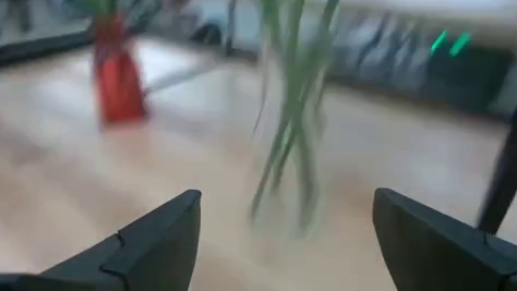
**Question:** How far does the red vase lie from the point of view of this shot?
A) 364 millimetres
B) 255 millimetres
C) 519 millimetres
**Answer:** A) 364 millimetres

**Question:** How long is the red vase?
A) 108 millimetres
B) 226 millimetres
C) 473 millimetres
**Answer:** A) 108 millimetres

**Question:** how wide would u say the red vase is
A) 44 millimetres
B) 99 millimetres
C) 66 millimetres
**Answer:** A) 44 millimetres

